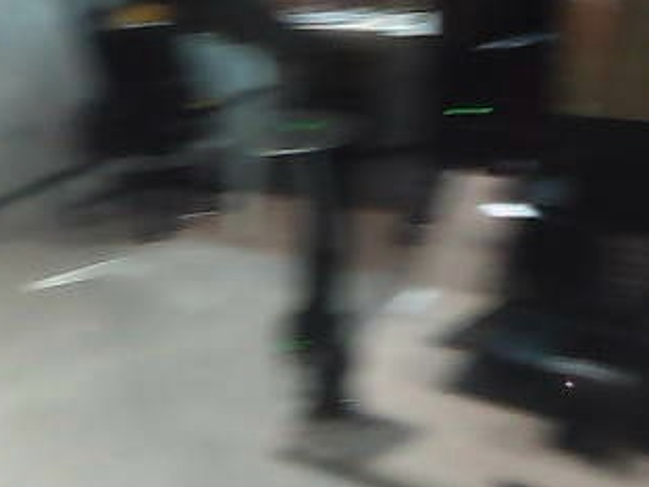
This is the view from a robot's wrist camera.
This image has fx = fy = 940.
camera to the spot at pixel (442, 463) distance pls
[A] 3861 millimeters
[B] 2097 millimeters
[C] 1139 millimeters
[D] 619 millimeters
C
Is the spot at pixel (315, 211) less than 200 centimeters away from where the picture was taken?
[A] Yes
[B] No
A
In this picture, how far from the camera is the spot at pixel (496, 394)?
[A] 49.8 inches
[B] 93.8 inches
A
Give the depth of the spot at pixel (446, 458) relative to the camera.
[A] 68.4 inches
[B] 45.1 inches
B
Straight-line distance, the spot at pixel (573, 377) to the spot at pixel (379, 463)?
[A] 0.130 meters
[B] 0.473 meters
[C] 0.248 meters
C
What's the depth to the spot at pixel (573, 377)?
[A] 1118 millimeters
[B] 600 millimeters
A
